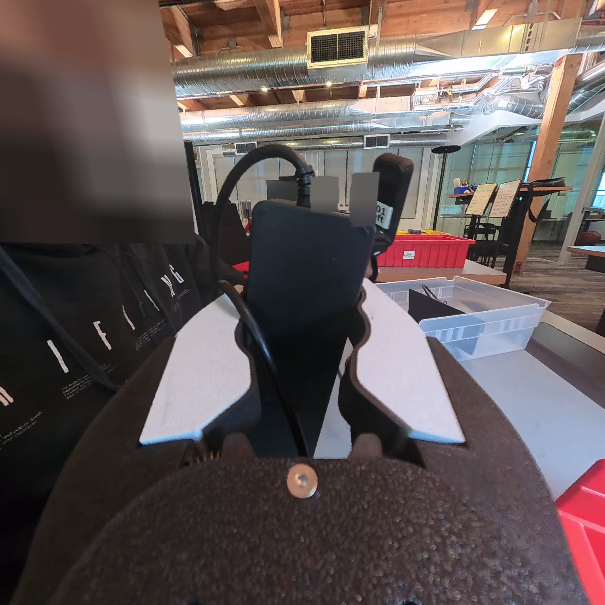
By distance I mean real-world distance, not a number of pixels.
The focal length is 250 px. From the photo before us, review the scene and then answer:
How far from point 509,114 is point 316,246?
6454 mm

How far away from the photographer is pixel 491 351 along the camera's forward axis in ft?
1.559

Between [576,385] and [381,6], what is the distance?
4168 millimetres

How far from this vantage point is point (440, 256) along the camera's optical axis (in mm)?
956

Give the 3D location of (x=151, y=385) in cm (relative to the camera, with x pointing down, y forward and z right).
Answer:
(2.4, 7.3, -4.4)

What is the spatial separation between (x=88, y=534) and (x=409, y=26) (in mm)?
4989

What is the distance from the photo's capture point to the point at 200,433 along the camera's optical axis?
62 millimetres

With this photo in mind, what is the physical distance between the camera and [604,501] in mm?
169

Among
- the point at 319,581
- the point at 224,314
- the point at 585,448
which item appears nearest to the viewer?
the point at 319,581

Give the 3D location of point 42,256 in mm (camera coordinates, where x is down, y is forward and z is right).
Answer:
(-44, 244, -250)

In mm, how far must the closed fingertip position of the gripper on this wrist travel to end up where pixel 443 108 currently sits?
6479

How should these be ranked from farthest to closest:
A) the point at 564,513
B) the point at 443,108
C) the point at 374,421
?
the point at 443,108 → the point at 564,513 → the point at 374,421

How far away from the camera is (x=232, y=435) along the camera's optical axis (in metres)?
0.060

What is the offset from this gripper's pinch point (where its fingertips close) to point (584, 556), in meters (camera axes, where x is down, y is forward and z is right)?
(0.169, 0.016, 0.179)

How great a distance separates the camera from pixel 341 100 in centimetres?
466.8

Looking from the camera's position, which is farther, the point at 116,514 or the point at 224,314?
the point at 224,314

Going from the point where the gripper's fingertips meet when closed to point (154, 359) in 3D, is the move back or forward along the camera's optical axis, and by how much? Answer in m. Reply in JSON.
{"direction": "back", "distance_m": 0.062}

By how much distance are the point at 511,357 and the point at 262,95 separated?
5791 mm

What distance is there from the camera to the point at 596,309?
8.546ft

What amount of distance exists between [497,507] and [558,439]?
0.391 meters

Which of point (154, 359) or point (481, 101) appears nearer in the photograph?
point (154, 359)

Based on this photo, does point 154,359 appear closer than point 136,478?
No

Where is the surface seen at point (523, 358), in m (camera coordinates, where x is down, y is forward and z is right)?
(0.103, 0.471, 0.410)

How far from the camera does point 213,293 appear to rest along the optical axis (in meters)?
0.480

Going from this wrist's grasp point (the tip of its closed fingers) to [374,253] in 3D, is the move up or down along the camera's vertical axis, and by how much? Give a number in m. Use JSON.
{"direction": "up", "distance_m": 0.049}

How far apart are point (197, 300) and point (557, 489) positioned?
1.703 feet

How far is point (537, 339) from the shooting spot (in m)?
0.536
